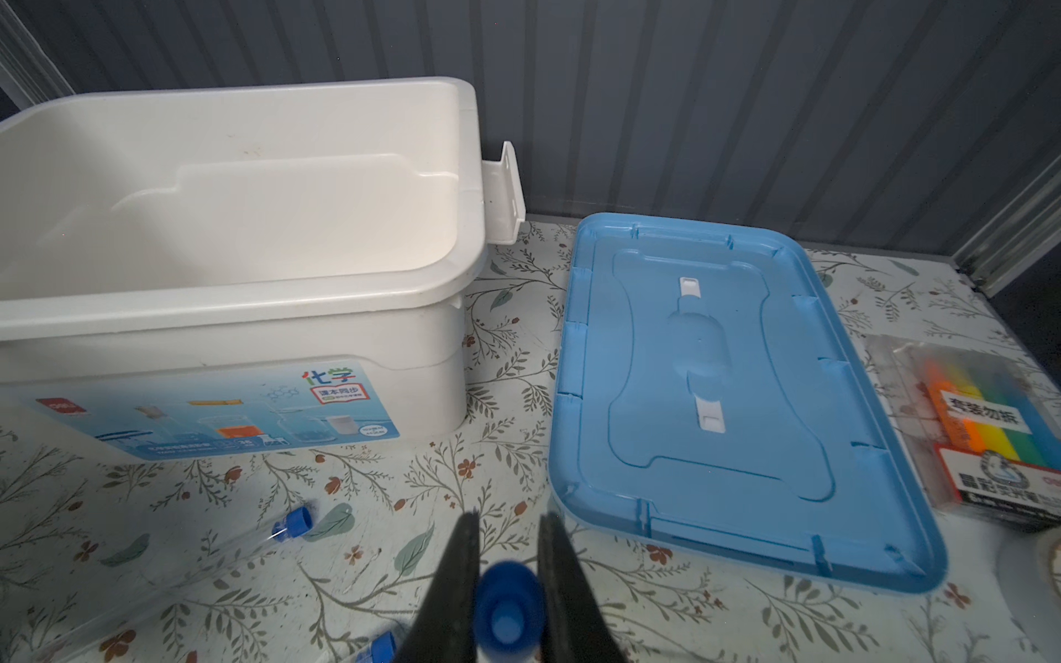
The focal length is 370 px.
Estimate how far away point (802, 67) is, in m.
0.352
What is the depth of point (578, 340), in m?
0.343
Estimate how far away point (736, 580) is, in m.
0.228
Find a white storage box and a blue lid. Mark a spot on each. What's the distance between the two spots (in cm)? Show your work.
White storage box: at (245, 240), depth ≈ 36.0 cm
Blue lid: at (724, 447), depth ≈ 27.6 cm
Offset in the image plane ≈ 44.6 cm
Depth offset = 36.0 - 27.6 = 8.4 cm
Total distance = √(offset in the image plane² + depth offset²) = √(44.6² + 8.4²) = 45.4 cm
